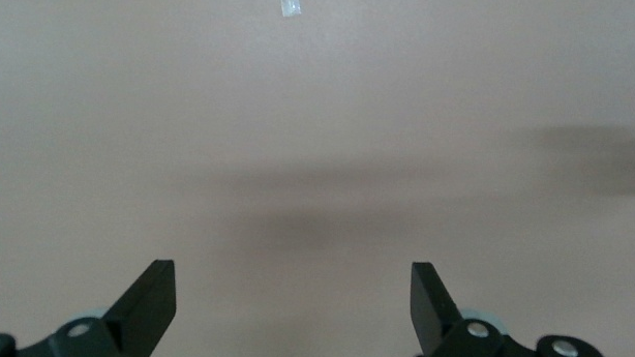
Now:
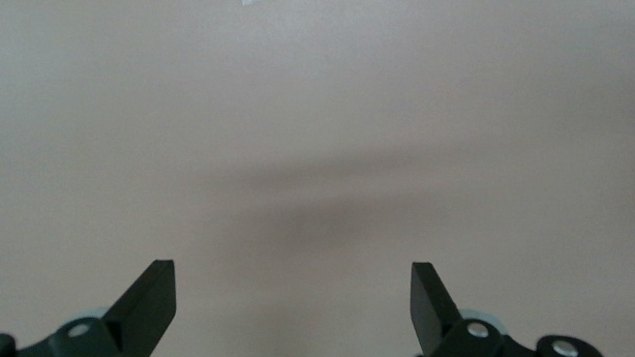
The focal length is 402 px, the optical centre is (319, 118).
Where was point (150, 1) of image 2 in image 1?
[188, 4]
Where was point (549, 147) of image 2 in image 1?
[577, 183]
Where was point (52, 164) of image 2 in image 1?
[69, 161]
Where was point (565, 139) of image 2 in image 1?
[593, 176]
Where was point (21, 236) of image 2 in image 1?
[29, 234]
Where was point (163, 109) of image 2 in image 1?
[191, 114]
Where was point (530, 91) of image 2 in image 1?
[562, 126]
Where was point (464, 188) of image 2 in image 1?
[489, 218]
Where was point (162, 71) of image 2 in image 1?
[194, 76]
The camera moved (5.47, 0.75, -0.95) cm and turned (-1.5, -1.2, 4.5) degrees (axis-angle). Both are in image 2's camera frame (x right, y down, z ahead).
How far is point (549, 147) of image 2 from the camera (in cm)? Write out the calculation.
Match in image 1: (577, 183)
Lens distortion: small
Corrected for the turn = (577, 183) rotated by (1.5, 1.2, -4.5) degrees = (592, 152)
Disparity in x = 592 - 549 = 43 px
Pixels from centre = 592 - 319 = 273 px
Depth = (focal length * move right - pixels from centre * move ahead) / disparity = (402 * 5.47 - 273 * (-0.95)) / 43 = (2198.94 - (-259.35)) / 43 = 2458.29 / 43 = 57.2 cm
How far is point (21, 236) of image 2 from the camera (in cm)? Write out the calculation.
Match in image 1: (29, 234)
Lens distortion: small
Corrected for the turn = (29, 234) rotated by (1.5, 1.2, -4.5) degrees = (53, 243)
Disparity in x = 53 - 21 = 32 px
Pixels from centre = 53 - 319 = -266 px
Depth = (focal length * move right - pixels from centre * move ahead) / disparity = (402 * 5.47 - (-266) * (-0.95)) / 32 = (2198.94 - 252.7) / 32 = 1946.24 / 32 = 60.8 cm
